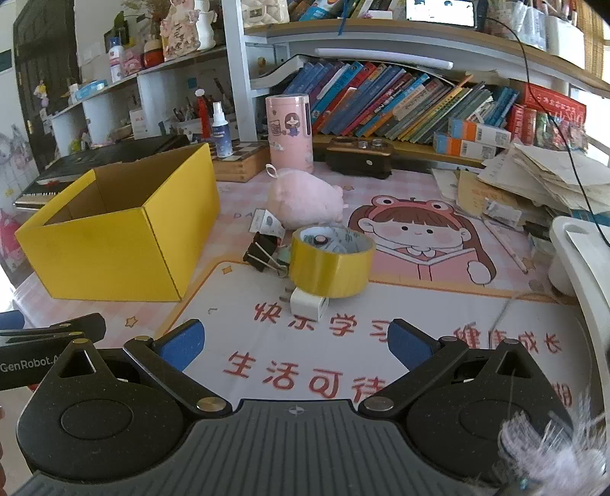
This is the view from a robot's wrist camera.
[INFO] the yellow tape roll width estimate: 76mm
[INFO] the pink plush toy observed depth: 334mm
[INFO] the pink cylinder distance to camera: 476mm
